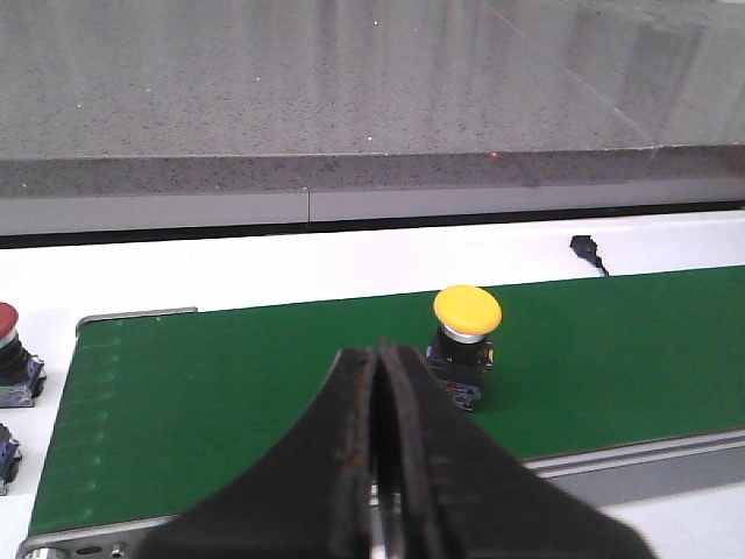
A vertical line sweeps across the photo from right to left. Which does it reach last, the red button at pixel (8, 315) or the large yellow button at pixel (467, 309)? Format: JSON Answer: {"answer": "the red button"}
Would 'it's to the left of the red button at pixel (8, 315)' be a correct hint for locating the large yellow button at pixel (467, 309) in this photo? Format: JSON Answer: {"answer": "no"}
